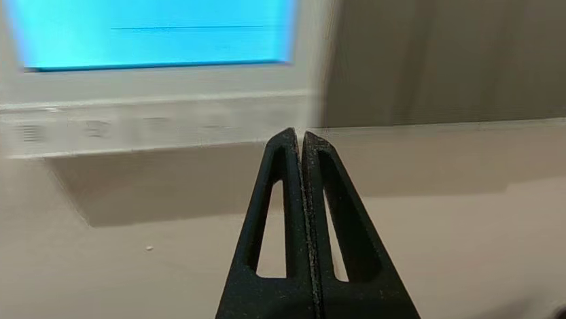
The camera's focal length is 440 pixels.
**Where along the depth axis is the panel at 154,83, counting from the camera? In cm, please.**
Approximately 11.4 centimeters.

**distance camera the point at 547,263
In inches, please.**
About 9.8 inches from the camera.

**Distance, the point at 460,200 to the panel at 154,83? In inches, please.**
My estimate is 5.8 inches.

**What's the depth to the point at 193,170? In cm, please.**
The point at 193,170 sits about 15.4 centimeters away.

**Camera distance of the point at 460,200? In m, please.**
It's about 0.200 meters away.

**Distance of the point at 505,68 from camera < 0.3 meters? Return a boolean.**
True

